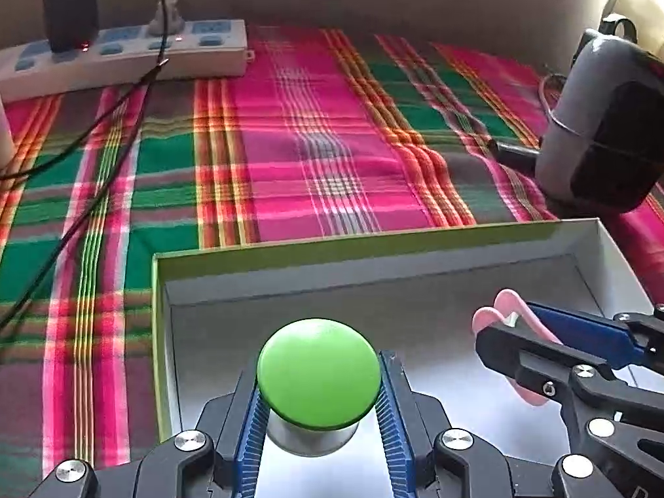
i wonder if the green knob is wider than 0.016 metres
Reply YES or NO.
YES.
